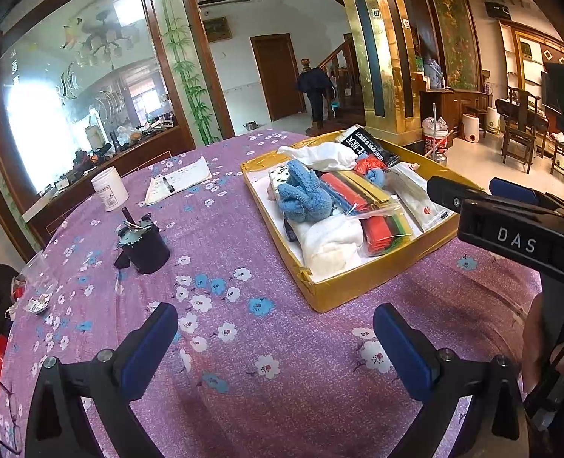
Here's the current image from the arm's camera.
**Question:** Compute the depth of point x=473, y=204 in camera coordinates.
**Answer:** The depth is 3.0 inches.

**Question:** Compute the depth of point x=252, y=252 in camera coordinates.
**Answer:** The depth is 10.5 inches.

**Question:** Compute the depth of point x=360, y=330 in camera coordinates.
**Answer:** The depth is 6.3 inches.

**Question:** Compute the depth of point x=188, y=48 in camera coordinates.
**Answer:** The depth is 40.1 inches.

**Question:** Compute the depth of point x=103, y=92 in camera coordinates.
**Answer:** The depth is 35.3 inches.

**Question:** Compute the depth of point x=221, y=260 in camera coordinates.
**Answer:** The depth is 10.6 inches.

